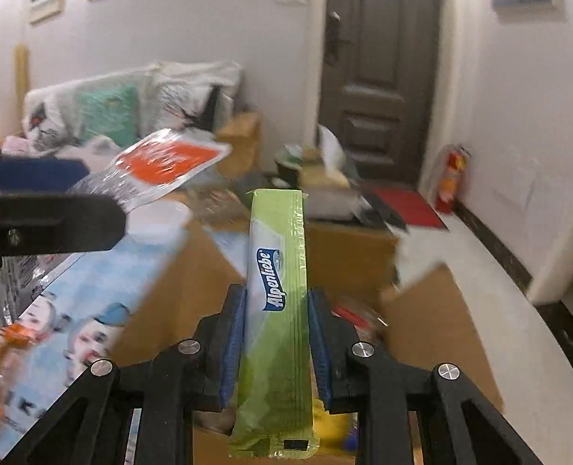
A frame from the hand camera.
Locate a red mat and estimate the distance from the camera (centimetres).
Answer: [409, 201], 200 cm
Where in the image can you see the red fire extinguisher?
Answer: [453, 178]
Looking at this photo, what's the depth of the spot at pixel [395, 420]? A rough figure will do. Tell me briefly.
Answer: Maybe 5 cm.
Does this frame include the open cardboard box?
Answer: yes
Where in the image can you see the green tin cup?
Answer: There isn't a green tin cup in this view.
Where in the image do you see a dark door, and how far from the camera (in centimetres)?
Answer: [381, 42], 163 cm
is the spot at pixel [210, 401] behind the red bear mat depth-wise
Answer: The camera can't see the red bear mat from here.
